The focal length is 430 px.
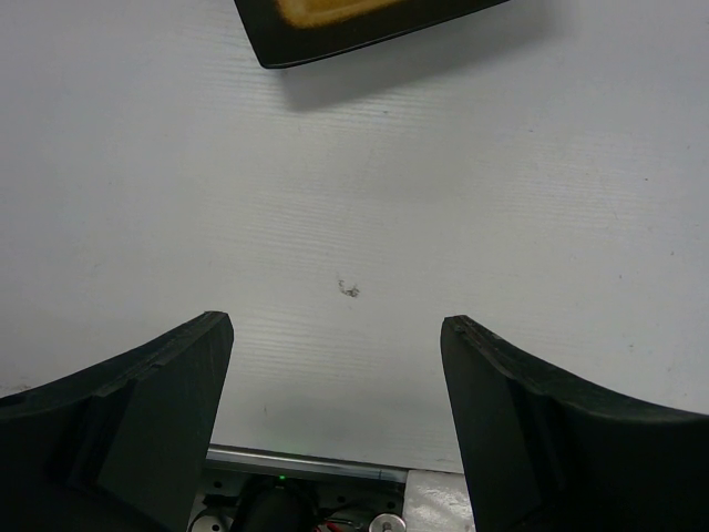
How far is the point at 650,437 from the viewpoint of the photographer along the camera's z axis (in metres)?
0.05

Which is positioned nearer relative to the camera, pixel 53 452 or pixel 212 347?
pixel 53 452

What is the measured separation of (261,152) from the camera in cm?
30.7

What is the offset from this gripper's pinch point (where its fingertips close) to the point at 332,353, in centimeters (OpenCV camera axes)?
(-0.8, 4.3, 18.0)

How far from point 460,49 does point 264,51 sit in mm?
134

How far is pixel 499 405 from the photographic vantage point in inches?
3.69

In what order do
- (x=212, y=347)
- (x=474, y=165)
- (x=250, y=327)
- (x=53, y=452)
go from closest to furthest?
1. (x=53, y=452)
2. (x=212, y=347)
3. (x=474, y=165)
4. (x=250, y=327)

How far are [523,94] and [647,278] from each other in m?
0.16

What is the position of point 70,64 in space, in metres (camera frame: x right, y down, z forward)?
(-0.198, -0.147, 0.302)

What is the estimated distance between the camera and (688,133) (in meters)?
0.29

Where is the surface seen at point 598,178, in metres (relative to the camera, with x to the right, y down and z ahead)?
(0.174, -0.066, 0.301)

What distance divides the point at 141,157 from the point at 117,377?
0.27m

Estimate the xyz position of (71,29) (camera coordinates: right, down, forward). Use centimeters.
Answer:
(-19.4, -17.0, 29.8)

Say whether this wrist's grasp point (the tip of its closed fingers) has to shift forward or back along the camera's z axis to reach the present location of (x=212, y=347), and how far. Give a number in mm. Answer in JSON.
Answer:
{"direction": "back", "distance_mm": 21}

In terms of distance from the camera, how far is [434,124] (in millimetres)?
299

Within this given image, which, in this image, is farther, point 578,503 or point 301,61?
point 301,61

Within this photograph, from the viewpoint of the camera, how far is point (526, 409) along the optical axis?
0.259 ft

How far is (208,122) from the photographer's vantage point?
305mm

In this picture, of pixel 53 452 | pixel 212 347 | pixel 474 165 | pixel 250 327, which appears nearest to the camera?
pixel 53 452

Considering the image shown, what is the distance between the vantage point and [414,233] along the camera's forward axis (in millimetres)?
312

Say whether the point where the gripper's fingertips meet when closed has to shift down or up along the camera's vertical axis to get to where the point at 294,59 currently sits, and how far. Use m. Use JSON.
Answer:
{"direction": "up", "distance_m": 0.139}

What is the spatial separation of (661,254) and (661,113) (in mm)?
97

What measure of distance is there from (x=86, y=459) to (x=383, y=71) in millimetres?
289

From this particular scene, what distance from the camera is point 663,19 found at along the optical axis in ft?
0.93

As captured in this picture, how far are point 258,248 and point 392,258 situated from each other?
98 mm

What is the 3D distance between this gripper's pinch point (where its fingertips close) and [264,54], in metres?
0.18

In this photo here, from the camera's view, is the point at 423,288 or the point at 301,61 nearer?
the point at 301,61
